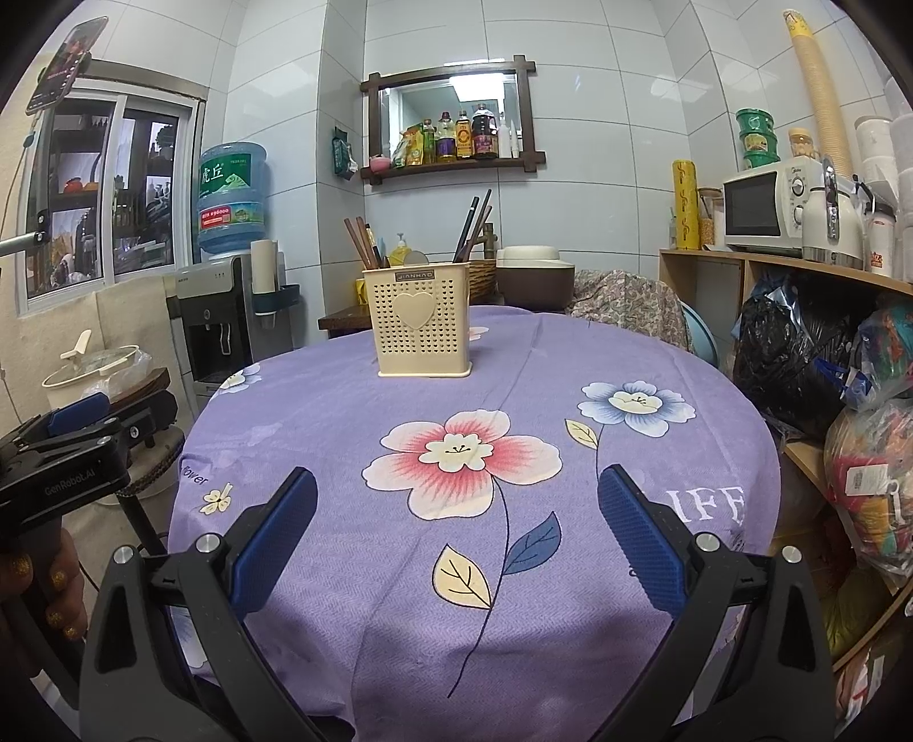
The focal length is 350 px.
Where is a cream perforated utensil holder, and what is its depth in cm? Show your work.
Pixel: (420, 305)
Edge pixels: (414, 266), (420, 376)
Apparent size = √((420 − 414)² + (376 − 266)²) = 110 px
Real size ≈ 15.3 cm
Depth = focal length × real size ÷ apparent size = 350 × 15.3 ÷ 110 = 48.7 cm
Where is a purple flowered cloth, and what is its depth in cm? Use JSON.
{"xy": [457, 591], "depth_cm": 16.5}
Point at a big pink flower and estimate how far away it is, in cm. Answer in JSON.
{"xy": [445, 464], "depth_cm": 28.7}
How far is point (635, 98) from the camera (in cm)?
104.8
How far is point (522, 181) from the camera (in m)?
1.282
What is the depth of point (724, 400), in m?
0.341
